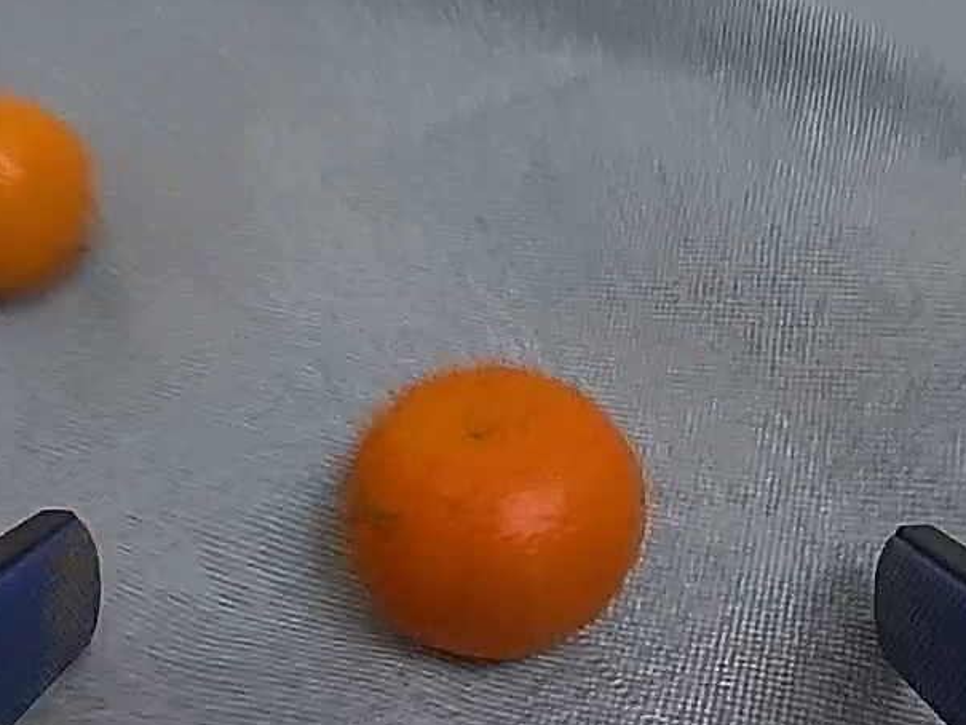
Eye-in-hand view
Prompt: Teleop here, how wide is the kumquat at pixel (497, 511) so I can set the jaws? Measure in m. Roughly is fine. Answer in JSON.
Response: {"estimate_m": 0.04}

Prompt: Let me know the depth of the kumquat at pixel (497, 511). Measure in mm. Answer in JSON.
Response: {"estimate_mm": 133}

